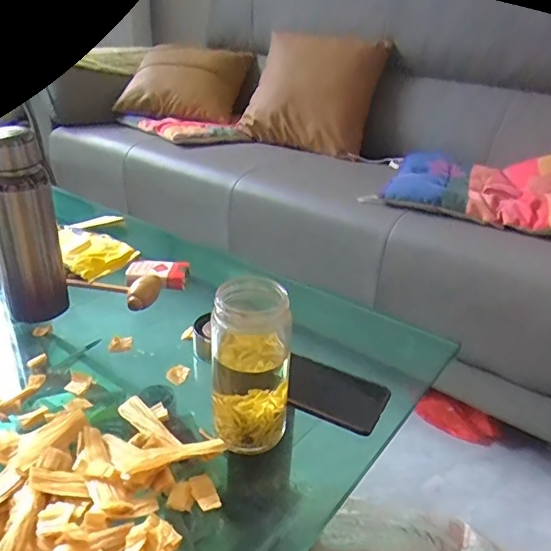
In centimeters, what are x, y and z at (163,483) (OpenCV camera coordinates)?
(-9.4, 17.4, 41.9)

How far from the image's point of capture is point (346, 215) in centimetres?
101.0

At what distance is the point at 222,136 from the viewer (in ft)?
4.502

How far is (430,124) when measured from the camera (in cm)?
121.0

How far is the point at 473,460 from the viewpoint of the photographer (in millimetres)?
1048

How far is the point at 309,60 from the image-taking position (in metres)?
1.311

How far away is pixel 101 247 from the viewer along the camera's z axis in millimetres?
757

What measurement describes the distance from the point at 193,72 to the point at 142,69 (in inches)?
8.16

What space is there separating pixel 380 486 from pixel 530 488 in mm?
312

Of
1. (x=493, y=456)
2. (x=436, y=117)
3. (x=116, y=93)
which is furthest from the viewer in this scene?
(x=116, y=93)

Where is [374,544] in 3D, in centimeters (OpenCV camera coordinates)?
(13.7, 37.3, 69.3)

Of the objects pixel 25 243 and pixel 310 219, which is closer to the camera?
pixel 25 243

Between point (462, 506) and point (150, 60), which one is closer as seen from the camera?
point (462, 506)

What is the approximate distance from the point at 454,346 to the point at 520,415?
46.8 cm

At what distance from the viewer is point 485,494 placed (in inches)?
38.50

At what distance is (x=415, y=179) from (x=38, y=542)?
0.895 meters

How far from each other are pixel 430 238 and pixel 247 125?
2.311 ft

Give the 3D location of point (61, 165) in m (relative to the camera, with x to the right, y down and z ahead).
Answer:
(-0.636, -0.326, 1.488)

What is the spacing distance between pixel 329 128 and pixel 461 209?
19.24 inches

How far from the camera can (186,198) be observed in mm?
1246

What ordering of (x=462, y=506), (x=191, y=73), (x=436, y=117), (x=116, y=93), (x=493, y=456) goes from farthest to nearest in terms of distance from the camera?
1. (x=116, y=93)
2. (x=191, y=73)
3. (x=436, y=117)
4. (x=493, y=456)
5. (x=462, y=506)

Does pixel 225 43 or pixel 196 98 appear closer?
pixel 196 98

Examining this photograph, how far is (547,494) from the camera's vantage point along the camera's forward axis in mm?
1004
